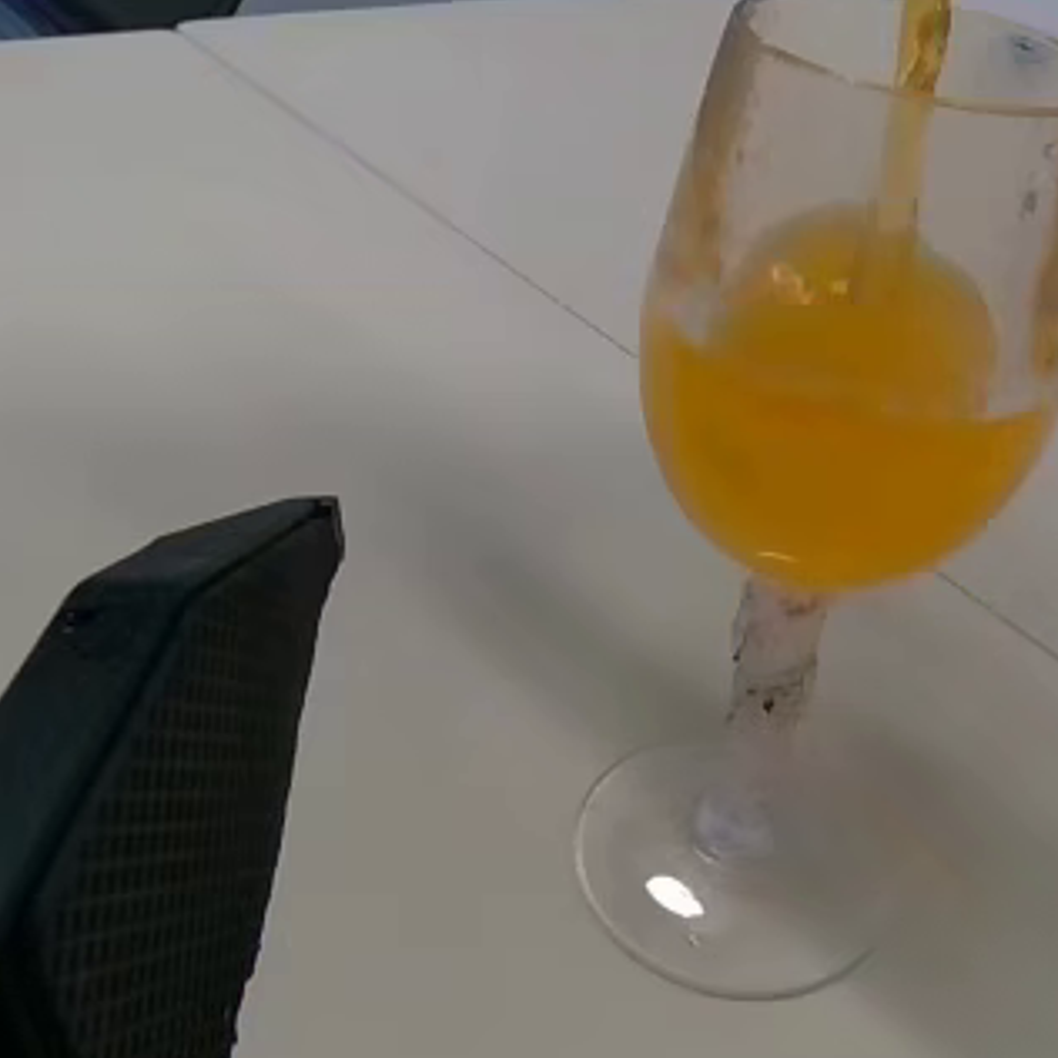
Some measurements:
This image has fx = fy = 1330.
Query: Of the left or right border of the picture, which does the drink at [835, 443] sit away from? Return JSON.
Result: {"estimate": "left"}
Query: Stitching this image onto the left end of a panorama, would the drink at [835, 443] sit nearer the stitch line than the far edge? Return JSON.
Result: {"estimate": "yes"}
